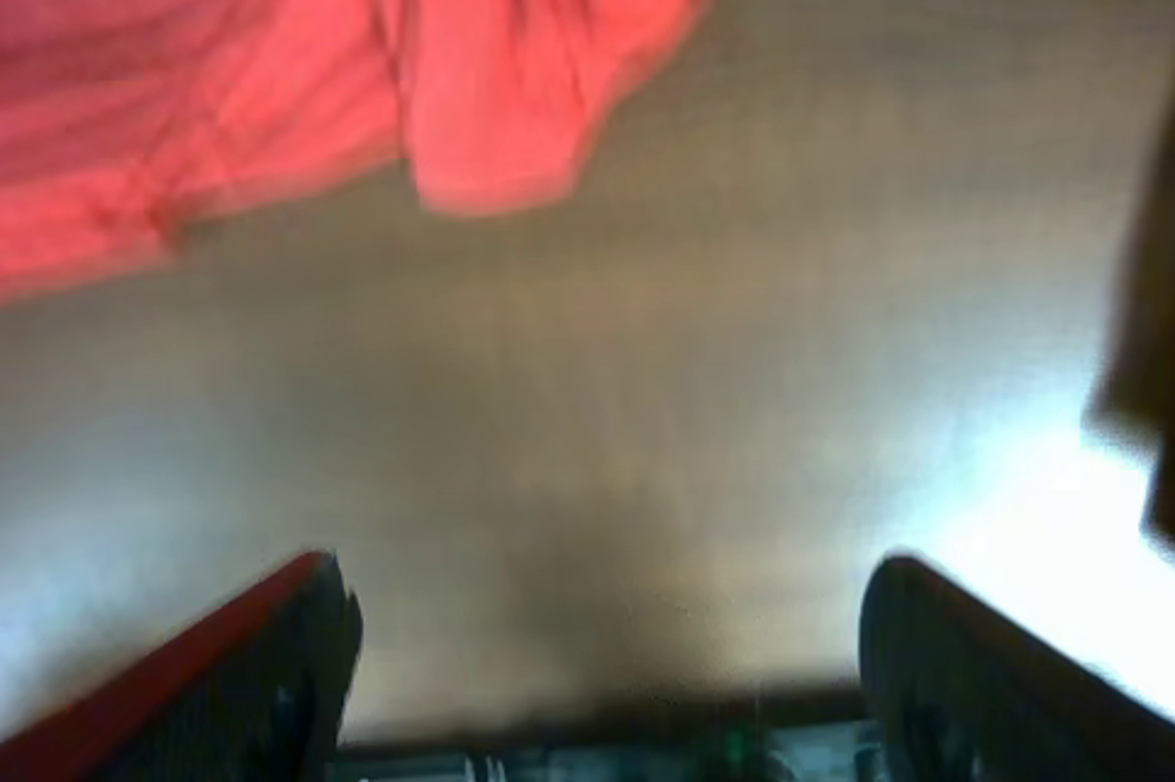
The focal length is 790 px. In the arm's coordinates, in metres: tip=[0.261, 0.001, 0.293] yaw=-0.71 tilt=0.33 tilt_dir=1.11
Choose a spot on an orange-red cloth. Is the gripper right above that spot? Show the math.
Orange-red cloth: at (110, 81)
Where the gripper would land: (661, 366)
Error right in the picture: about -0.272 m
Error up in the picture: about 0.142 m
Picture right, in the arm's axes = (cos(yaw), sin(yaw)) = (cos(-0.71), sin(-0.71)) = (0.758, -0.652)
Picture up, in the arm's axes = (-sin(yaw), cos(yaw)) = (0.652, 0.758)
Move = error right * picture right + error up * picture up = -0.272 * (0.758, -0.652) + 0.142 * (0.652, 0.758) = (-0.114, 0.285) m
Goal = tip + move = (0.261, 0.001) + (-0.114, 0.285) = (0.147, 0.286) m
Distance to move = sqrt((-0.114)^2 + 0.285^2) = 0.307 m
Lined up (within 0.02 m)? 0.307 >= 0.02, so no
